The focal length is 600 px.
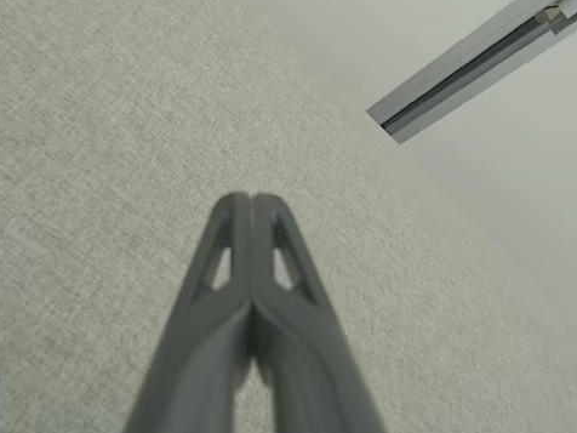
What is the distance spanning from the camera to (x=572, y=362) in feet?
1.425

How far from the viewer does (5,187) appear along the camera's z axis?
0.563 ft

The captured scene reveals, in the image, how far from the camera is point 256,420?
0.645ft

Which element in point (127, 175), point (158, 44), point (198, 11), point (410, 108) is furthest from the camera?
point (410, 108)

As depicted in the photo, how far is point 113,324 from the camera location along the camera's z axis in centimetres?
17.6

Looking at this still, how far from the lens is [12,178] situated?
0.573ft

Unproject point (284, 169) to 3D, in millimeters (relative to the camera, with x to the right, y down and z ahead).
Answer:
(-2, -23, 286)

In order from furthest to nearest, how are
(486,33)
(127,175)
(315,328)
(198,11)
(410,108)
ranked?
(410,108) → (486,33) → (198,11) → (127,175) → (315,328)

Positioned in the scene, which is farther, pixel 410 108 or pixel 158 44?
pixel 410 108

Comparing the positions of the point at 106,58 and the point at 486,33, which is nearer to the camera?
the point at 106,58

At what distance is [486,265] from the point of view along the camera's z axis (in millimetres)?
417

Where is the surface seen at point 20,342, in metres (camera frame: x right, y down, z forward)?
(-0.070, 0.033, 0.154)

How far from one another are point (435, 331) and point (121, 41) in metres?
0.208

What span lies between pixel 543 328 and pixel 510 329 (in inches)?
2.35

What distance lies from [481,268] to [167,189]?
0.845 feet

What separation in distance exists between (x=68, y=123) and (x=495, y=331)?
0.909 feet

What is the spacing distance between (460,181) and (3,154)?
0.711 m

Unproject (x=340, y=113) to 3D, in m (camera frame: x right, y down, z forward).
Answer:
(0.034, -0.068, 0.388)

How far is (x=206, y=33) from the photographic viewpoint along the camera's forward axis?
310mm

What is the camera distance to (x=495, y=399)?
31.7 cm

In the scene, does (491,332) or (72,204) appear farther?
(491,332)

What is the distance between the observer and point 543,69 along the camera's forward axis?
2.287 feet

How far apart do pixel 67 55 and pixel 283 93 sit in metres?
0.144
